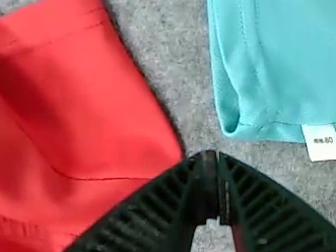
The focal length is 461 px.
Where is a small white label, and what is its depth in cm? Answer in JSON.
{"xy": [325, 141], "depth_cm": 21.4}
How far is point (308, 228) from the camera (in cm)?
9.6
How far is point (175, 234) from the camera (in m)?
0.10
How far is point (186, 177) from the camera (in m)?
0.12
